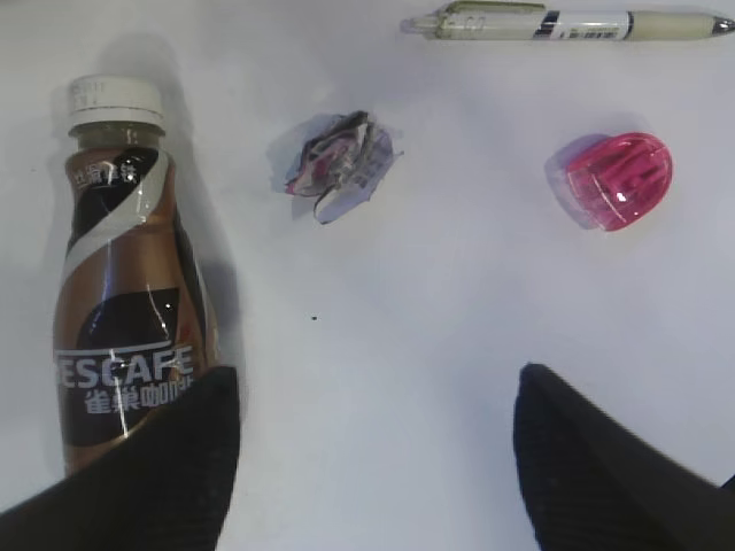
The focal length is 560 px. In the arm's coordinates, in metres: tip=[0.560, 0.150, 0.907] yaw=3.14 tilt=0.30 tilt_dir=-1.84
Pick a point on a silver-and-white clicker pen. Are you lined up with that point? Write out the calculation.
Silver-and-white clicker pen: at (463, 20)
Going straight down, the gripper lands at: (350, 303)
Gap right in the picture ≈ 0.047 m
Gap up in the picture ≈ 0.123 m
Picture right, in the arm's axes = (cos(yaw), sin(yaw)) = (cos(3.14), sin(3.14)) = (-1.000, 0.002)
Picture up, in the arm's axes = (-sin(yaw), cos(yaw)) = (-0.002, -1.000)
Move = gap right × picture right + gap up × picture up = 0.047 × (-1.000, 0.002) + 0.123 × (-0.002, -1.000) = (-0.047, -0.123) m
New position = tip + move = (0.560, 0.150) + (-0.047, -0.123) = (0.513, 0.027) m
Distance to move = √((-0.047)² + (-0.123)²) = 0.132 m
Lined up (within 0.02 m)? 0.132 ≥ 0.02, so no
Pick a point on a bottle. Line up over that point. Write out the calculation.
Bottle: at (133, 321)
Going straight down, the gripper lands at: (350, 303)
Gap right in the picture ≈ -0.077 m
Gap up in the picture ≈ 0.003 m
Picture right, in the arm's axes = (cos(yaw), sin(yaw)) = (cos(3.14), sin(3.14)) = (-1.000, 0.002)
Picture up, in the arm's axes = (-sin(yaw), cos(yaw)) = (-0.002, -1.000)
Move = gap right × picture right + gap up × picture up = -0.077 × (-1.000, 0.002) + 0.003 × (-0.002, -1.000) = (0.077, -0.003) m
New position = tip + move = (0.560, 0.150) + (0.077, -0.003) = (0.637, 0.147) m
Distance to move = √(0.077² + (-0.003)²) = 0.077 m
Lined up before moving (within 0.02 m)? 0.077 ≥ 0.02, so no
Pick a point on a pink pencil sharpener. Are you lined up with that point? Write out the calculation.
Pink pencil sharpener: at (621, 177)
Going straight down, the gripper lands at: (350, 303)
Gap right in the picture ≈ 0.117 m
Gap up in the picture ≈ 0.057 m
Picture right, in the arm's axes = (cos(yaw), sin(yaw)) = (cos(3.14), sin(3.14)) = (-1.000, 0.002)
Picture up, in the arm's axes = (-sin(yaw), cos(yaw)) = (-0.002, -1.000)
Move = gap right × picture right + gap up × picture up = 0.117 × (-1.000, 0.002) + 0.057 × (-0.002, -1.000) = (-0.117, -0.057) m
New position = tip + move = (0.560, 0.150) + (-0.117, -0.057) = (0.443, 0.093) m
Distance to move = √((-0.117)² + (-0.057)²) = 0.130 m
Lined up (within 0.02 m)? 0.130 ≥ 0.02, so no
